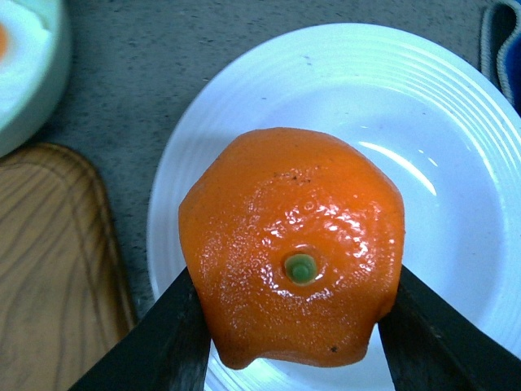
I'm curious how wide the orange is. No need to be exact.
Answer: 5 centimeters
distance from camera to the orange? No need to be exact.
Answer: 8 centimeters
